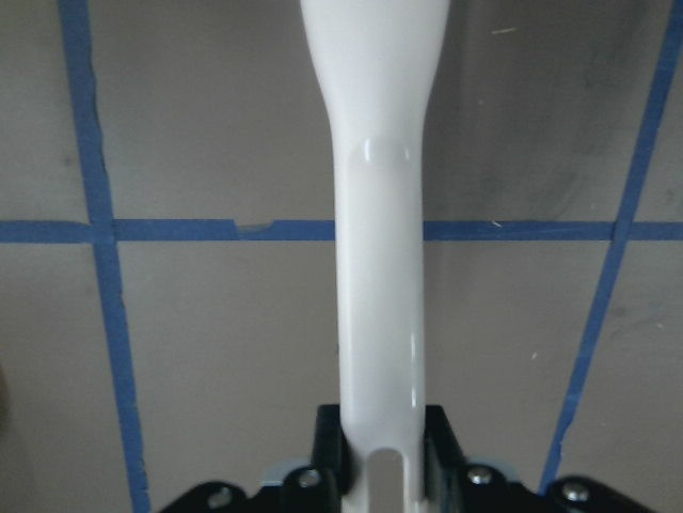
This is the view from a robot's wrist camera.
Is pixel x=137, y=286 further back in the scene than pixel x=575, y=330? No.
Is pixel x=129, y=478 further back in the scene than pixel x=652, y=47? Yes.
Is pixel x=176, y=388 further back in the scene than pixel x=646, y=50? Yes.
